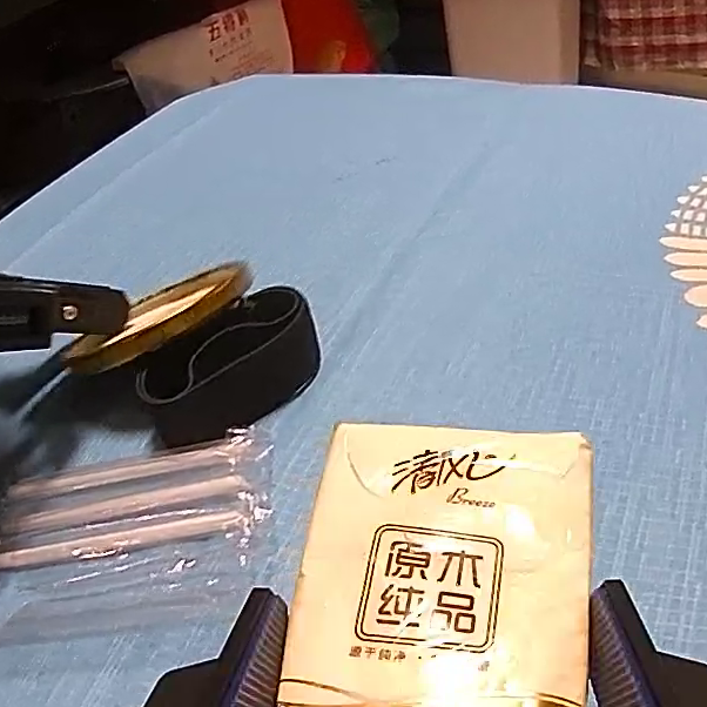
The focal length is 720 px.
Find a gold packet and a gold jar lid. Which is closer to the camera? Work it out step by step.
Gold packet: pixel (432, 679), depth ≈ 10.8 cm
Gold jar lid: pixel (177, 308), depth ≈ 22.9 cm
Compare the depths: 10.8 < 22.9
Answer: gold packet
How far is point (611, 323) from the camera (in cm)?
25.5
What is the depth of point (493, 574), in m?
0.119
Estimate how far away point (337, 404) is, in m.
0.240
